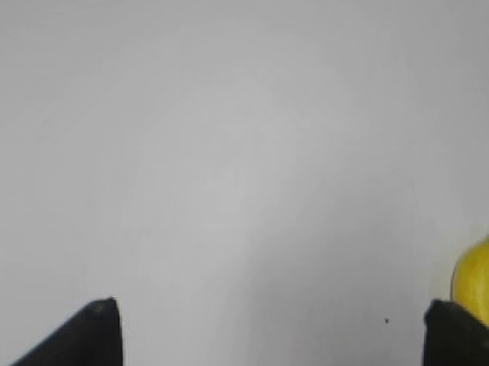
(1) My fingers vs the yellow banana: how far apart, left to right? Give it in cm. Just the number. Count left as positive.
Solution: -13.4
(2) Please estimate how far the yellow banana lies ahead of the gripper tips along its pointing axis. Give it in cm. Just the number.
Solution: 22.4
